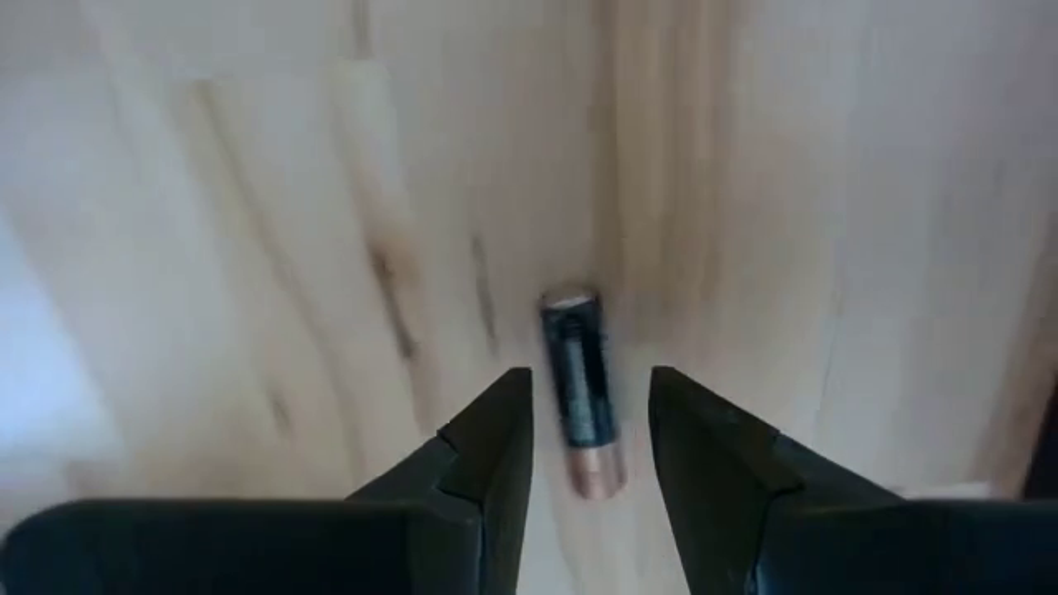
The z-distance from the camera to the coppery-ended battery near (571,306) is 10.9cm.
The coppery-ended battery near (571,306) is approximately 1.1cm in width.
